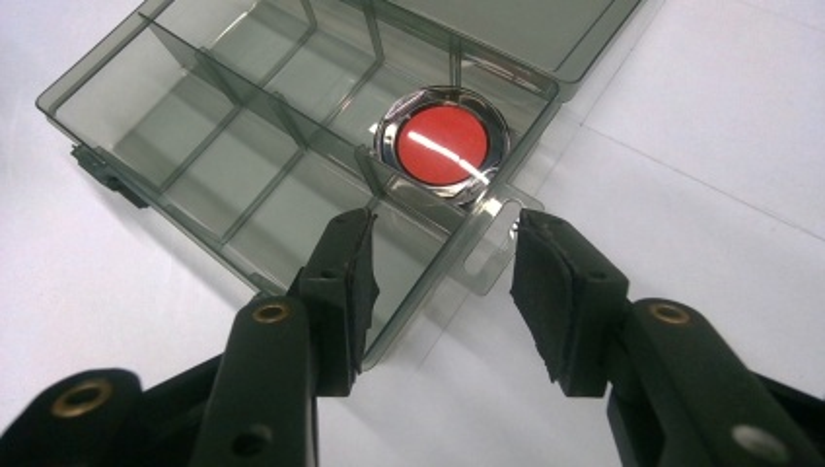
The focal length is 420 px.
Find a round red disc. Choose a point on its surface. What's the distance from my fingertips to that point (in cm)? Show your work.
Where the fingertips would meet: at (445, 258), depth ≈ 11.2 cm
Round red disc: at (442, 139), depth ≈ 19.1 cm
Forward = object depth − fingertip depth = 19.1 − 11.2 = 7.9 cm
Right of the fingertips ≈ 0.5 cm
Down from the fingertips ≈ -4.9 cm
Total distance = √(forward² + right² + down²) = √(7.9² + 0.5² + (-4.9)²) = 9.3 cm
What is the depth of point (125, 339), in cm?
19.2
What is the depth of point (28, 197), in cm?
22.5
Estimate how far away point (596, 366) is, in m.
0.079
